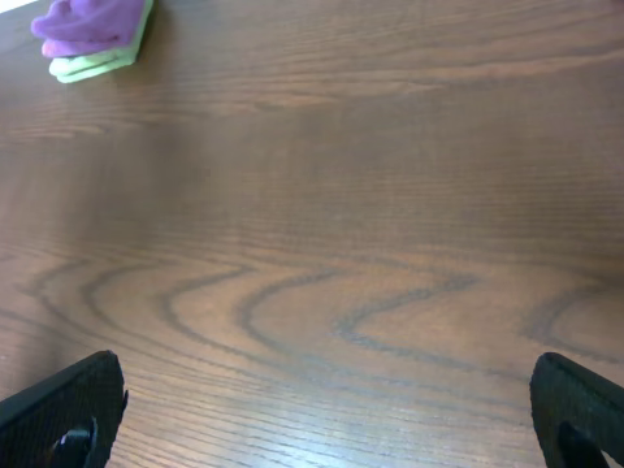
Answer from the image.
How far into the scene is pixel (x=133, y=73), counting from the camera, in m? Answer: 0.593 metres
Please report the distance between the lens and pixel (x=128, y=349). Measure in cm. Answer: 41.4 centimetres
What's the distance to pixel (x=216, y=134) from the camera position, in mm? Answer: 477 millimetres
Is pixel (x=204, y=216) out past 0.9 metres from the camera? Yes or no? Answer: No
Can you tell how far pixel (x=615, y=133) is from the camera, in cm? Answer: 30.5 centimetres
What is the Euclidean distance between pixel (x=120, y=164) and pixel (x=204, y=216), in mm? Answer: 169 millimetres
